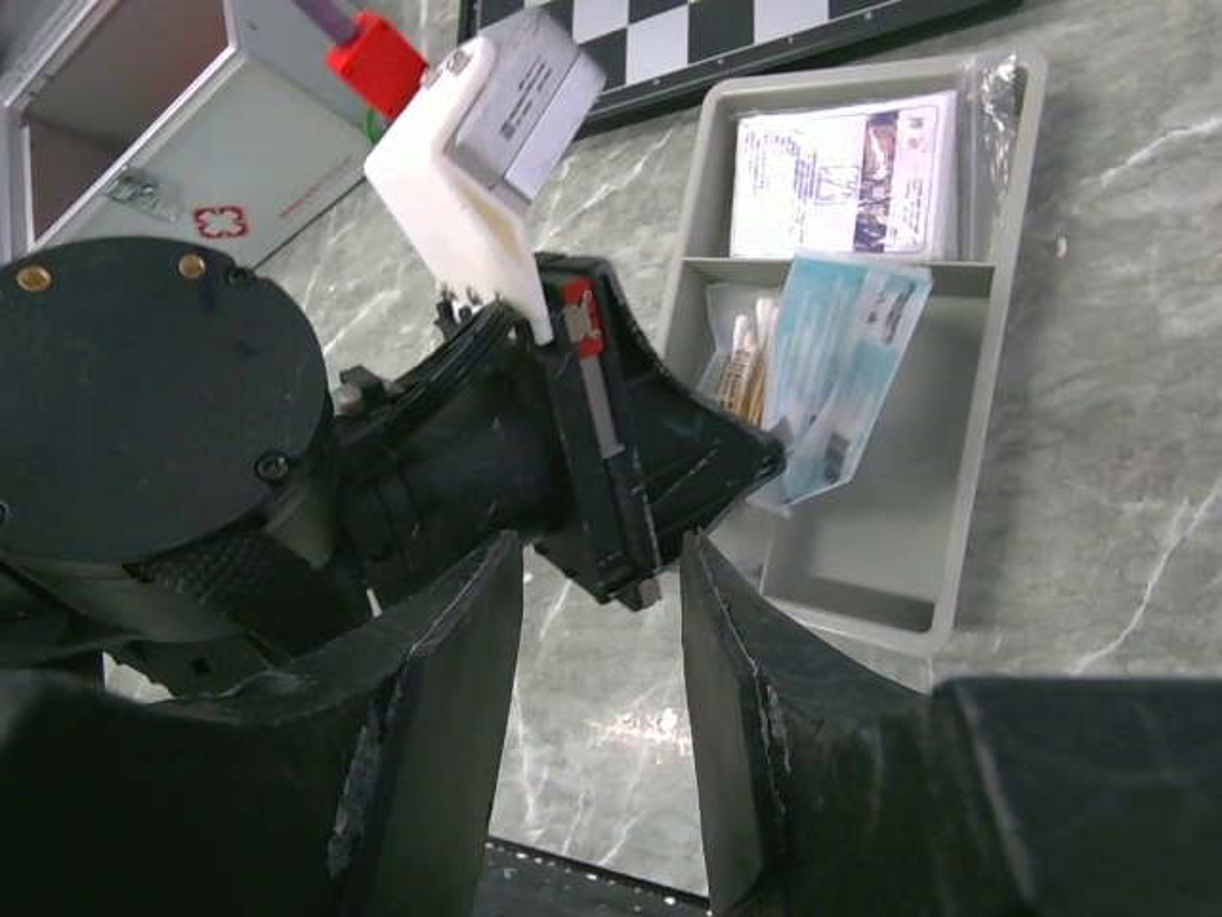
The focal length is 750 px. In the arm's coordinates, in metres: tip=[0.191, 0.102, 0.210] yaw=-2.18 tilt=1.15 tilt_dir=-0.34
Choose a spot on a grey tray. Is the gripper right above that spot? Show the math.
Grey tray: at (863, 564)
Spot straight below the gripper: (857, 577)
Offset right in the image ≈ 0.003 m
Offset up in the image ≈ 0.006 m
Image right, in the arm's axes = (cos(yaw), sin(yaw)) = (cos(-2.18), sin(-2.18)) = (-0.572, -0.820)
Image up, in the arm's axes = (-sin(yaw), cos(yaw)) = (0.820, -0.572)
Move = offset right · image right + offset up · image up = 0.003 · (-0.572, -0.820) + 0.006 · (0.820, -0.572) = (0.003, -0.006) m
New position = tip + move = (0.191, 0.102) + (0.003, -0.006) = (0.194, 0.096) m
Length of the move = √(0.003² + (-0.006)²) = 0.007 m
Lined up (within 0.02 m)? 0.007 < 0.02, so yes
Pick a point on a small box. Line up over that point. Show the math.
Small box: at (197, 123)
Spot straight below the gripper: (857, 577)
Offset right in the image ≈ -0.339 m
Offset up in the image ≈ 0.267 m
Image right, in the arm's axes = (cos(yaw), sin(yaw)) = (cos(-2.18), sin(-2.18)) = (-0.572, -0.820)
Image up, in the arm's axes = (-sin(yaw), cos(yaw)) = (0.820, -0.572)
Move = offset right · image right + offset up · image up = -0.339 · (-0.572, -0.820) + 0.267 · (0.820, -0.572) = (0.413, 0.125) m
New position = tip + move = (0.191, 0.102) + (0.413, 0.125) = (0.604, 0.227) m
Length of the move = √(0.413² + 0.125²) = 0.432 m
Lined up before the move (within 0.02 m)? 0.432 ≥ 0.02, so no
